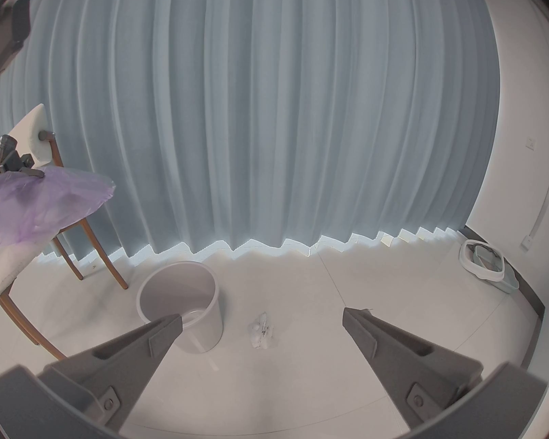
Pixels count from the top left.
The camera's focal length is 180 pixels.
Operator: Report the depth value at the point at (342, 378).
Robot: about 0.394 m
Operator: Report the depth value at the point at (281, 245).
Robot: about 0.899 m
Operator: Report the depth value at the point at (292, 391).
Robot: about 0.367 m
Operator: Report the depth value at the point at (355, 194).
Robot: about 0.827 m
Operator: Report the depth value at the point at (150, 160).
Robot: about 0.619 m
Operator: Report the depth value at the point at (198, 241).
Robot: about 0.812 m
